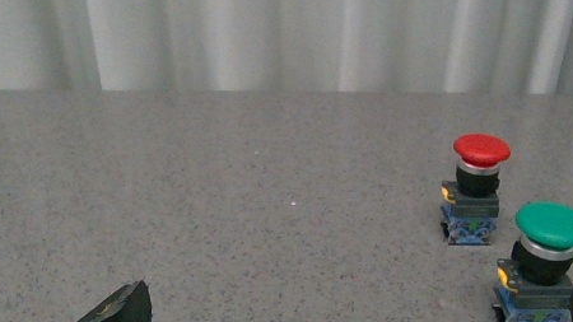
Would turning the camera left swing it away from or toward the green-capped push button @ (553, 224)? away from
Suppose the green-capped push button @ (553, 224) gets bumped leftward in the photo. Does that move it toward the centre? yes
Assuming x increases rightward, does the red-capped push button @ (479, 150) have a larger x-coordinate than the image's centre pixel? yes
